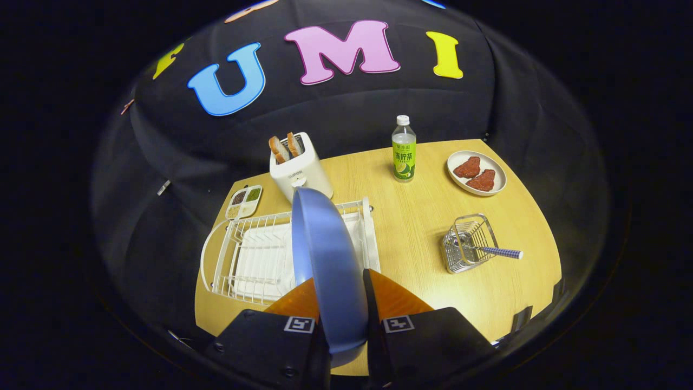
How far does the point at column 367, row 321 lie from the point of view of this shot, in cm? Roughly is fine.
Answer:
about 7 cm
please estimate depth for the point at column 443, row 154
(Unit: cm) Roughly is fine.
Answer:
about 54 cm
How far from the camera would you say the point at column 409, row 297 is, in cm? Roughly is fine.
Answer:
about 9 cm
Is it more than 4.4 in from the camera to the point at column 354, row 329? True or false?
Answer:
false
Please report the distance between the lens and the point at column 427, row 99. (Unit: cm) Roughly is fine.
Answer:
about 54 cm
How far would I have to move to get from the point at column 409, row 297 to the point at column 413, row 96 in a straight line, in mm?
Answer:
about 709 mm
